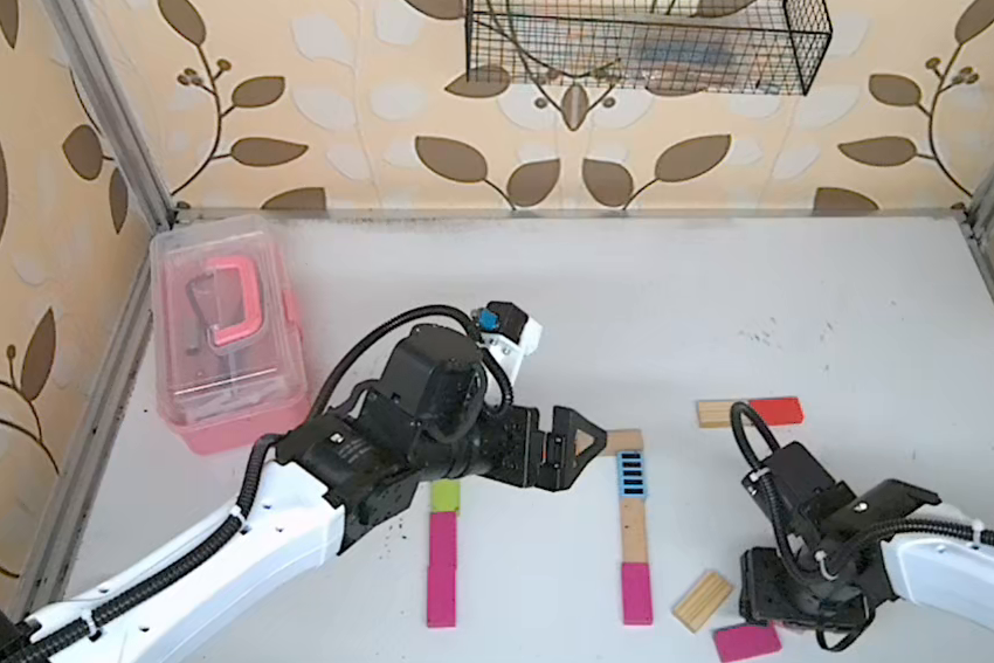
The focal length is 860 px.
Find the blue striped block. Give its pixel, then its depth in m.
(634, 472), 0.956 m
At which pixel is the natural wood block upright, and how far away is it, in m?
(633, 511), 0.935 m
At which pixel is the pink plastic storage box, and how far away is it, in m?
(230, 360), 0.969 m
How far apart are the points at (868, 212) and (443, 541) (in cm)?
78.9
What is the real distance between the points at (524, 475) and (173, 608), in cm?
29.3
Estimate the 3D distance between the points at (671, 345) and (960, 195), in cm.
51.5
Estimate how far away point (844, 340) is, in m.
1.091
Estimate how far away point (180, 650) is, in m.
0.472
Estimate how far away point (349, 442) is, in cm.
58.9
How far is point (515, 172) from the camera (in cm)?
121.1
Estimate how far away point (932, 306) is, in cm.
113.5
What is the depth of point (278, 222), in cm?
123.5
